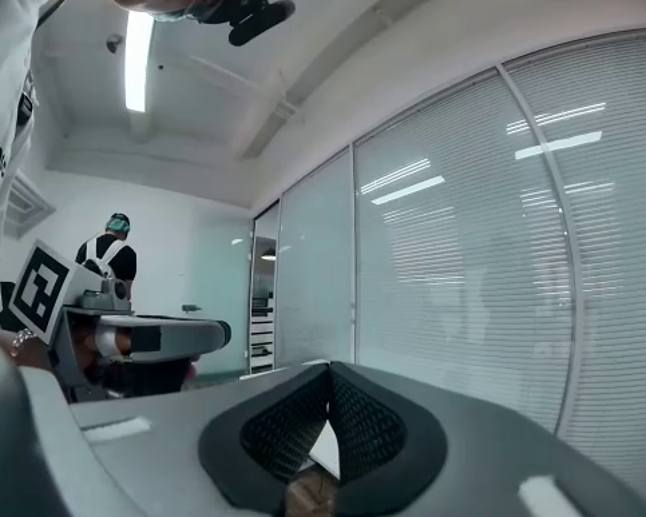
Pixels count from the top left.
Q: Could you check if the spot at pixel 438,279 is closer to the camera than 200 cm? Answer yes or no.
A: Yes
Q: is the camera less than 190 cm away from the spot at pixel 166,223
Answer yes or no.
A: No
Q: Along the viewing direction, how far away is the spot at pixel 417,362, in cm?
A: About 96 cm
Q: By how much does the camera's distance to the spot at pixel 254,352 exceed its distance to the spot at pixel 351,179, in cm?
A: About 135 cm
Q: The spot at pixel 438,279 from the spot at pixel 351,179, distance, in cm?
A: About 102 cm
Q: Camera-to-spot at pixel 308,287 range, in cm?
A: About 179 cm
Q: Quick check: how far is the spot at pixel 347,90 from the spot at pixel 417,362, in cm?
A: About 250 cm
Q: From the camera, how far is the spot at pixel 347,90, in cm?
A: About 178 cm
